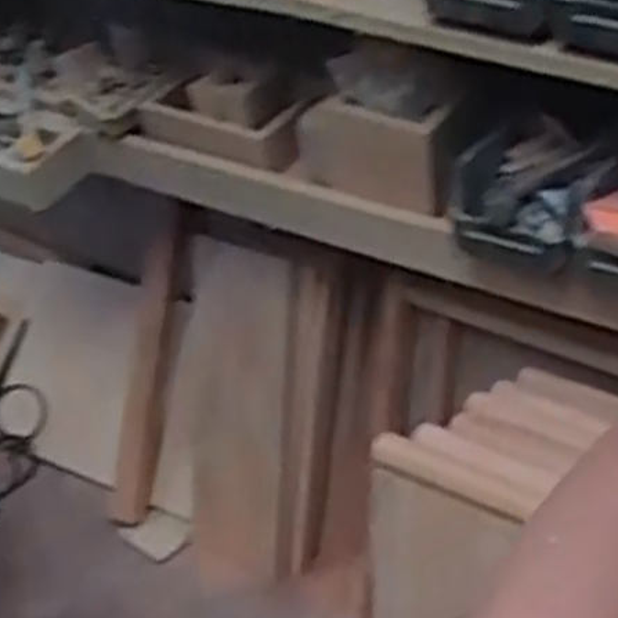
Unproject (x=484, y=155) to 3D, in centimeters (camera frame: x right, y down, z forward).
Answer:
(18.3, -16.0, 111.8)

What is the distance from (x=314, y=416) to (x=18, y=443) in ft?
2.07

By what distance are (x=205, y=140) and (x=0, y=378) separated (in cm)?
86.2

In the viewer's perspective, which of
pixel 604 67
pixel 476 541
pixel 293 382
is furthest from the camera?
pixel 293 382

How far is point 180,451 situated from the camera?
69.19 inches

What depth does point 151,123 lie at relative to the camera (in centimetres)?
137.3

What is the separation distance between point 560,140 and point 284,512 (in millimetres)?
835

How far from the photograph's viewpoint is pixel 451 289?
1.22 m

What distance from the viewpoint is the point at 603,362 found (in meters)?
1.23

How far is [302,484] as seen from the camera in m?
1.71

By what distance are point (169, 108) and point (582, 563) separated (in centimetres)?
103.0

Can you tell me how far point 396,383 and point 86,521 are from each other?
0.70 m

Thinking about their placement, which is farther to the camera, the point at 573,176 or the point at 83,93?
the point at 83,93

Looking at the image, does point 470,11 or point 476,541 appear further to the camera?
point 476,541

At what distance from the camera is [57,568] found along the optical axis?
5.975 feet

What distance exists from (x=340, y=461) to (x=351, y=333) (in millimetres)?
269

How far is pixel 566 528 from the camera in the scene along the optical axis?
457 mm

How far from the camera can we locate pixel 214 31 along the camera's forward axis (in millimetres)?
1260

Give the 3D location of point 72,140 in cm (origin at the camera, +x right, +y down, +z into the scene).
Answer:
(-31.1, -22.2, 143.3)

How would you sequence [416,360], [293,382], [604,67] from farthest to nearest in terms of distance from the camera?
[293,382]
[416,360]
[604,67]

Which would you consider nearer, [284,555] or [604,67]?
[604,67]

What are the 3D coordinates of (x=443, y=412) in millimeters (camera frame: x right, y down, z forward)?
(184, 142, 1474)

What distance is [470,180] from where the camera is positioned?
1117mm
